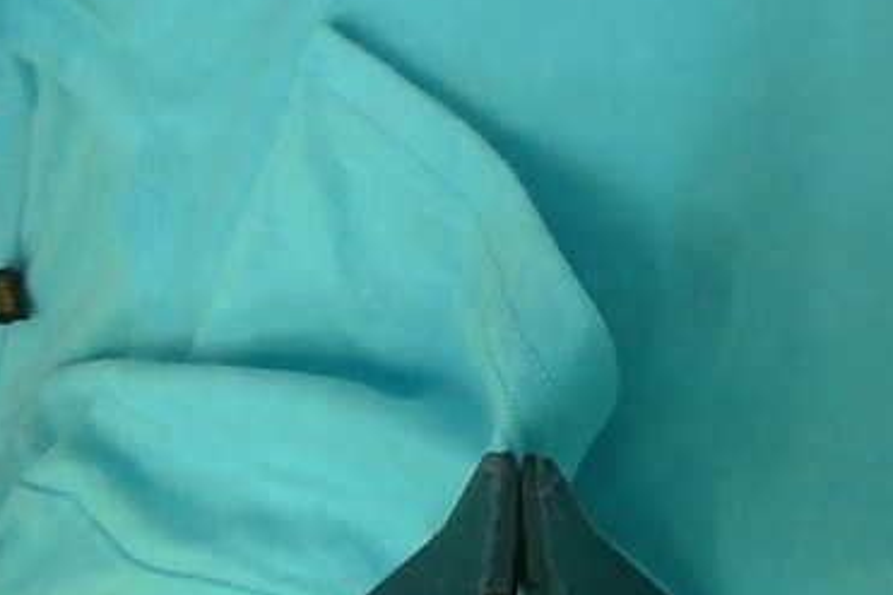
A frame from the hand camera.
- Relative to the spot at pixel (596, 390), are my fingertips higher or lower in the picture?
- lower
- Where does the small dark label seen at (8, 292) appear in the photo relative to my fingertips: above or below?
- above
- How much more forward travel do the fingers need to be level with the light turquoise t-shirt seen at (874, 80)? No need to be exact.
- 5 centimeters
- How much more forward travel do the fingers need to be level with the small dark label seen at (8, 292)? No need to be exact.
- 11 centimeters
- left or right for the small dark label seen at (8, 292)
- left
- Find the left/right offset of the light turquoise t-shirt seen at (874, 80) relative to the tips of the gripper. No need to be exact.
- 6 centimeters right
